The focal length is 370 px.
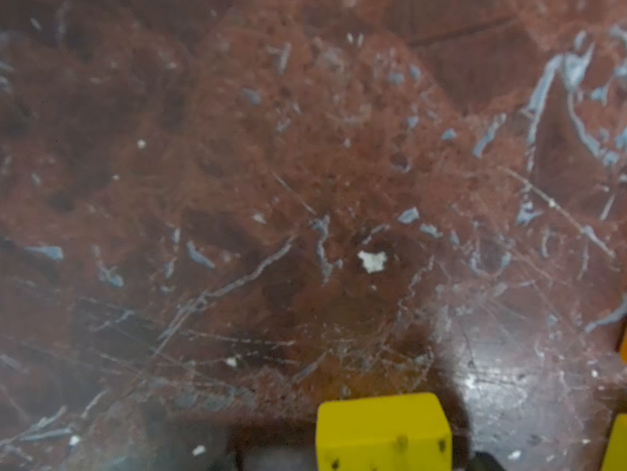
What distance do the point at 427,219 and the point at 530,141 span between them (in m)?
0.027

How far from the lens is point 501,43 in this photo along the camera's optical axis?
0.246 feet

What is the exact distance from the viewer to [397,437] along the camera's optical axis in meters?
0.076

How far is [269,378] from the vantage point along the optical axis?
0.091m

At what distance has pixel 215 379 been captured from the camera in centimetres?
9.2

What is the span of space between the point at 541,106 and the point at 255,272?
0.072 meters

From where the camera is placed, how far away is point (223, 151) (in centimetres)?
8.2

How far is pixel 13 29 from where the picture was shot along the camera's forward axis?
81 mm

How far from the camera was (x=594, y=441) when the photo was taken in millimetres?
89

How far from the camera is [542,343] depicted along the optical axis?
8.5 centimetres

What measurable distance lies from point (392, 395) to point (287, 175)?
5.7 cm

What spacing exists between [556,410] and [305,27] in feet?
0.347

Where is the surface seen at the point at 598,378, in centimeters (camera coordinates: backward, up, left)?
(-8.6, -3.5, -7.5)

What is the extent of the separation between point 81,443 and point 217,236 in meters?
0.063

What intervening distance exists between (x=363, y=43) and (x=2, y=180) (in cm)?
8.0

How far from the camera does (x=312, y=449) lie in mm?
94

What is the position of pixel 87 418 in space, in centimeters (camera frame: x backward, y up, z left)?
(-9.5, -4.3, 5.5)

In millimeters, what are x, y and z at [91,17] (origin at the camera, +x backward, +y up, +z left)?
(-79, 39, 42)
